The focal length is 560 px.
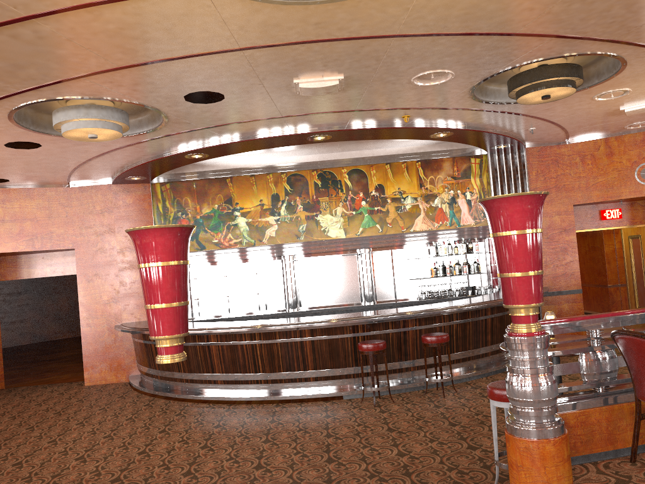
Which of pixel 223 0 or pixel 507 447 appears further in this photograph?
pixel 223 0

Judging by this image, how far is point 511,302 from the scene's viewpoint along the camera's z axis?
307 centimetres

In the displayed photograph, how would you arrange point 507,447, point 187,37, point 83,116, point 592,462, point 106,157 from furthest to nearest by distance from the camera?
point 106,157
point 83,116
point 187,37
point 592,462
point 507,447

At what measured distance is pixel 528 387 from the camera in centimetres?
299

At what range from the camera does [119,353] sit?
9.95m

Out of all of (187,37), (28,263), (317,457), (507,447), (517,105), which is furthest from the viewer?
(28,263)

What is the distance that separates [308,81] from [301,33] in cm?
110

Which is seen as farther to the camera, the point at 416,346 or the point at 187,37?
the point at 416,346

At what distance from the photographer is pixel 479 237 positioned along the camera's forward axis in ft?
33.9

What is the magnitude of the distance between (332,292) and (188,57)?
6385 mm

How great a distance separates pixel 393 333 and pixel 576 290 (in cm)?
447

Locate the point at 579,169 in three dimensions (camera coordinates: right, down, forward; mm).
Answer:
(4619, -1445, 10026)

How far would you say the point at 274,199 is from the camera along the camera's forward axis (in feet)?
34.0

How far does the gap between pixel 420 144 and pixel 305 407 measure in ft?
18.0

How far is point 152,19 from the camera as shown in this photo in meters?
4.01

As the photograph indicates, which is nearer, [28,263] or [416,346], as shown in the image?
[416,346]

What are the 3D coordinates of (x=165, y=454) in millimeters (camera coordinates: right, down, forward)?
(-1562, 2043, 5572)

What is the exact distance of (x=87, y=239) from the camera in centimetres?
1002

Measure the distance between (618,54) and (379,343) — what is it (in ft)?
13.2

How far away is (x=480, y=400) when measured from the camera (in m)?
6.58

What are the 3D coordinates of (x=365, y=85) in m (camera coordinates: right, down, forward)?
(0.45, -1.74, 5.93)

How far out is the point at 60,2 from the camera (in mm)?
3667

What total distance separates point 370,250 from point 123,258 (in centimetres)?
448
